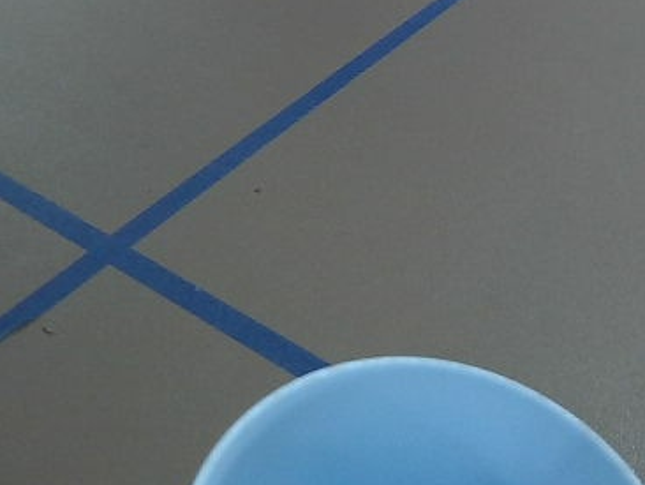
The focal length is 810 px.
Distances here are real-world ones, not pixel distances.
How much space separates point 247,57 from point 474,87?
0.10 metres

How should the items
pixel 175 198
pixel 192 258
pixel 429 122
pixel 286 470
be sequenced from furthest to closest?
1. pixel 429 122
2. pixel 175 198
3. pixel 192 258
4. pixel 286 470

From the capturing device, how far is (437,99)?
0.36 metres

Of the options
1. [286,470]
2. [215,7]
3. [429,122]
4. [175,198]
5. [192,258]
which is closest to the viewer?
[286,470]

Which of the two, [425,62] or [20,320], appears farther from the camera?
[425,62]

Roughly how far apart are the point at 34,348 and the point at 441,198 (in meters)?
0.16

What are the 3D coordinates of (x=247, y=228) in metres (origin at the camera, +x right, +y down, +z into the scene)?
(-0.027, -0.005, 0.294)

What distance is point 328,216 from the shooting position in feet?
0.99

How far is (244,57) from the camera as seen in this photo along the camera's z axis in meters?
0.38

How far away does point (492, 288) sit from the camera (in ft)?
0.91

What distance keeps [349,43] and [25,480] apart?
10.07 inches

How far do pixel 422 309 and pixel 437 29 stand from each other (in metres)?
0.19

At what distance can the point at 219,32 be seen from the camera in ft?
1.30

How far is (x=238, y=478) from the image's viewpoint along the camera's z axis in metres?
0.14

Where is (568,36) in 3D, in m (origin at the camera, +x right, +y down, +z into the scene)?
(0.120, -0.101, 0.404)

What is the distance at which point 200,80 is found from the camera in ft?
1.20

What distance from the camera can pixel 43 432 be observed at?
0.23 meters

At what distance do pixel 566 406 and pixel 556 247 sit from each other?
70 mm

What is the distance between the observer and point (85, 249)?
284 mm

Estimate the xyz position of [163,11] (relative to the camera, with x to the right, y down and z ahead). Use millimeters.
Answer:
(-80, -115, 409)

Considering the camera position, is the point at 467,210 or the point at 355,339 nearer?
the point at 355,339

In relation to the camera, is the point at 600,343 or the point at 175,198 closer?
the point at 600,343

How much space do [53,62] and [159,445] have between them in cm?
21.6
